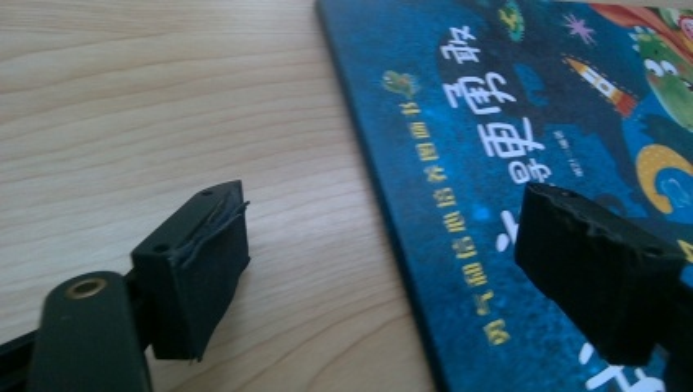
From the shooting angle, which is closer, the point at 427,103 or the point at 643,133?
the point at 427,103

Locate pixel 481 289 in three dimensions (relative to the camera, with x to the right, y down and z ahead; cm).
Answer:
(4.5, 3.2, 11.9)

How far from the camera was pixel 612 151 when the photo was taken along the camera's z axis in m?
0.17

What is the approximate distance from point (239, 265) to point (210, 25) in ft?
0.34

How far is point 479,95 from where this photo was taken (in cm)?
15.6

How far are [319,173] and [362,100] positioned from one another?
3.6cm

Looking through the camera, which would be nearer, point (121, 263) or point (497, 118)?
point (121, 263)

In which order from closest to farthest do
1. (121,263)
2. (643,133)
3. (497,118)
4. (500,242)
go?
(121,263), (500,242), (497,118), (643,133)

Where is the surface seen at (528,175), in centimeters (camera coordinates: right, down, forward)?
(7.4, -0.8, 14.4)

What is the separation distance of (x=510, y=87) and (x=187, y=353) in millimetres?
165

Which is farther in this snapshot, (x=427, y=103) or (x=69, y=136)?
(x=427, y=103)

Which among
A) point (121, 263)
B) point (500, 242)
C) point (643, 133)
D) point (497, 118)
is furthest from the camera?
point (643, 133)

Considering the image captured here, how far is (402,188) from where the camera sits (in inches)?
5.01

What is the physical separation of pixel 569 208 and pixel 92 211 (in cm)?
12.5

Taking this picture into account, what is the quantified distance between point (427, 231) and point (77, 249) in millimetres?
105

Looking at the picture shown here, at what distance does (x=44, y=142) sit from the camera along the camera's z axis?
4.14 inches

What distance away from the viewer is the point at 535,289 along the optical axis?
111mm

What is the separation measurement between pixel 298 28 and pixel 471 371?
14.5cm

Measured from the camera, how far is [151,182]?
0.11m

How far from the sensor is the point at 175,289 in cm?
6.1

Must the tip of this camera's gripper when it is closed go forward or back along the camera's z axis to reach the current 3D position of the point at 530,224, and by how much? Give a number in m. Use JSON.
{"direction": "back", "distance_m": 0.022}

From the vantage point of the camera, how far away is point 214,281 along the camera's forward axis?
0.243ft

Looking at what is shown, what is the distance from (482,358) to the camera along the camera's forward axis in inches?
4.33

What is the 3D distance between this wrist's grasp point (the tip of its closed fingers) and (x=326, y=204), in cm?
2.0

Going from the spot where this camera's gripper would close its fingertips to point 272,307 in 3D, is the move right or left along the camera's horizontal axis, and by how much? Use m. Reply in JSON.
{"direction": "left", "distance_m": 0.032}

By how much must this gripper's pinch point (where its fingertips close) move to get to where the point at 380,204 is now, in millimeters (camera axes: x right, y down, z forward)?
(2, 1, 15)

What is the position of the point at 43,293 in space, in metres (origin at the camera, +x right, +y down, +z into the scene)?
(-0.078, 0.025, 0.090)
